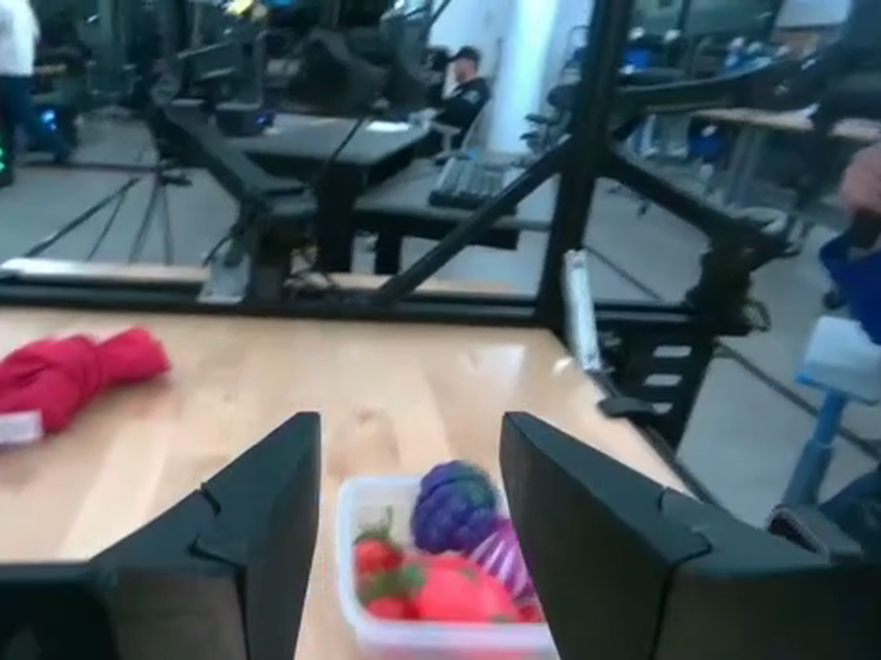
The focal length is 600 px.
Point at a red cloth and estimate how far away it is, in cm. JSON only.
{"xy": [56, 371], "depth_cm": 50.4}
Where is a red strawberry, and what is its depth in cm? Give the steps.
Position in the image: (457, 594)
Edge pixels: (407, 589), (505, 589)
Apparent size = 505 - 407 = 98 px
Physical size ≈ 5.3 cm
Distance from the camera = focal length * physical size / apparent size = 600 * 5.3 / 98 = 32.4 cm
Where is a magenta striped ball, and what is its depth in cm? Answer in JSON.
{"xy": [497, 553], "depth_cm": 35.2}
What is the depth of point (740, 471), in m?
2.254
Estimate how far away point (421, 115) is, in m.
0.567
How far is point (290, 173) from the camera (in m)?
1.061
